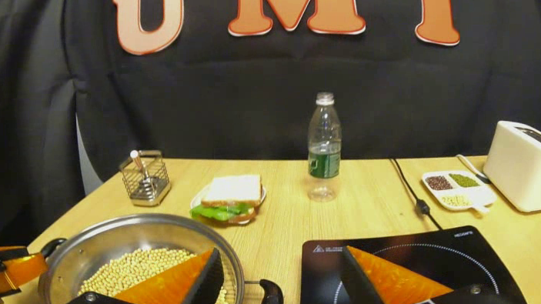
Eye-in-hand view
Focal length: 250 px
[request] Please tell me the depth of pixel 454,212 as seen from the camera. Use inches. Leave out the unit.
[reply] 14.0
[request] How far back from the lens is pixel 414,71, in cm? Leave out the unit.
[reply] 54.6
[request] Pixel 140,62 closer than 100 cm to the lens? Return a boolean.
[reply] True
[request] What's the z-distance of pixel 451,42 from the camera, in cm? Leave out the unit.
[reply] 48.4
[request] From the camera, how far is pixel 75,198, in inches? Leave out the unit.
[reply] 26.7
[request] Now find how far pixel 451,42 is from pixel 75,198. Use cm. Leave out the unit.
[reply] 135.8
